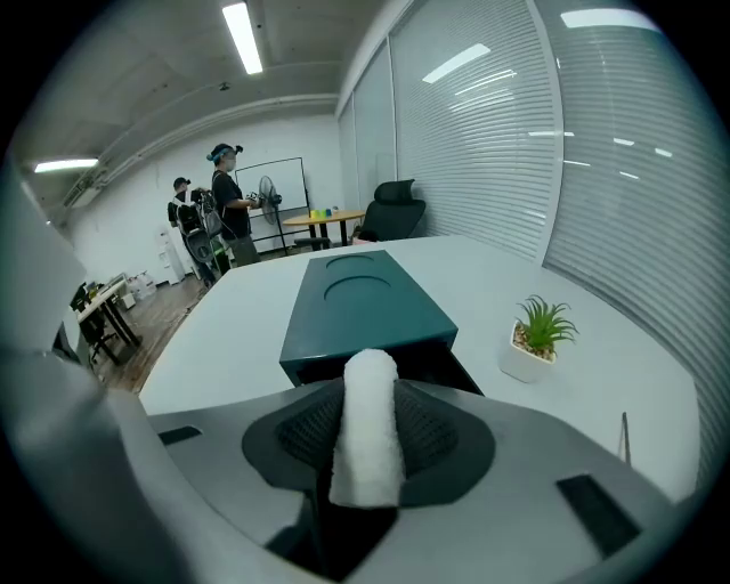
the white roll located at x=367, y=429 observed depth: 9.0 centimetres.
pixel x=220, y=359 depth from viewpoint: 19.7 centimetres.
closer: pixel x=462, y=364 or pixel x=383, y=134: Pixel x=462, y=364.
